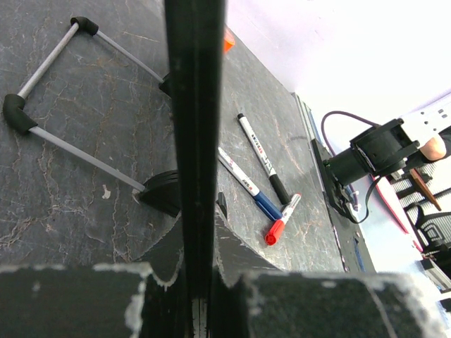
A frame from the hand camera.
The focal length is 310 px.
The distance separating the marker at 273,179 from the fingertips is 27 cm.
